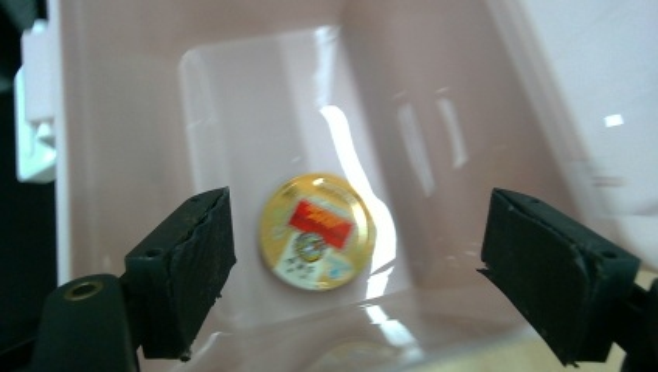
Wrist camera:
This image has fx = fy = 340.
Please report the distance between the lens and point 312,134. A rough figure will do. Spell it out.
Twenty-four centimetres
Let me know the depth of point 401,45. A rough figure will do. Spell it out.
Twenty-six centimetres
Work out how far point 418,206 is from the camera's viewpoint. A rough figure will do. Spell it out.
Twenty-three centimetres
